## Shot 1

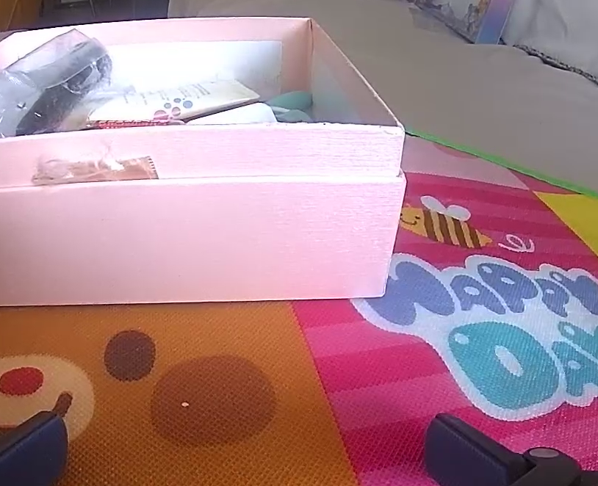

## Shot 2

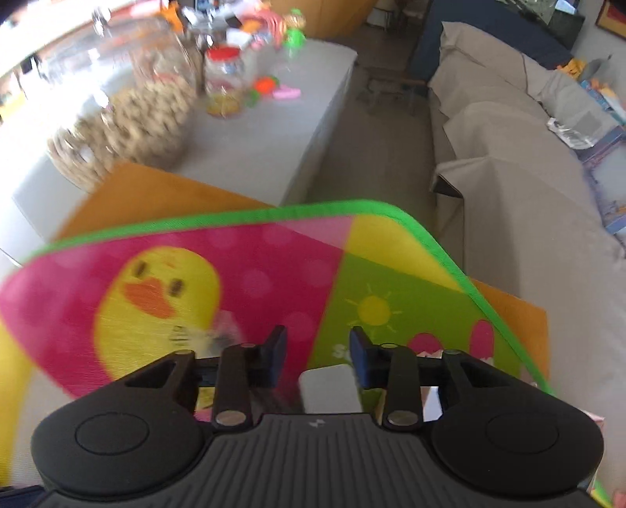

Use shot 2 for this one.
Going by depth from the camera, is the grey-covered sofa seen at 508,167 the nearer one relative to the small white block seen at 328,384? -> Nope.
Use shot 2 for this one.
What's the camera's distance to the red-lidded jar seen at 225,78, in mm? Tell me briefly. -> It's roughly 470 millimetres from the lens.
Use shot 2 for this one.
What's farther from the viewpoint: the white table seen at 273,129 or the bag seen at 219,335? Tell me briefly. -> The white table is further away.
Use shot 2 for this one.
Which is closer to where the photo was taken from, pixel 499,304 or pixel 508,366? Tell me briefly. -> Pixel 508,366 is closer to the camera.
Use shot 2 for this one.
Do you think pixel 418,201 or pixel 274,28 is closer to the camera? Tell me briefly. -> The nearer one is pixel 274,28.
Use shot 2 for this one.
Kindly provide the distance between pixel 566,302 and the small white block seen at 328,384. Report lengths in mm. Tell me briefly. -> It comes to 455 millimetres.
